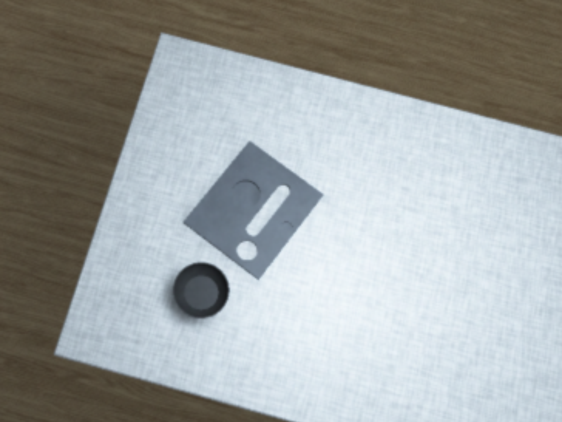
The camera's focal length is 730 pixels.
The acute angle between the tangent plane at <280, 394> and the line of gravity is 90°.
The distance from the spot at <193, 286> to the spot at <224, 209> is 12.9 cm.
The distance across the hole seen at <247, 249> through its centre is 3.2 cm.
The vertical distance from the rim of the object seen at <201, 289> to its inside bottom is 2.3 cm.
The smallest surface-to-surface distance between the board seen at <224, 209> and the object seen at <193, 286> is 3.0 cm.
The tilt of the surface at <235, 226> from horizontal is 0°.
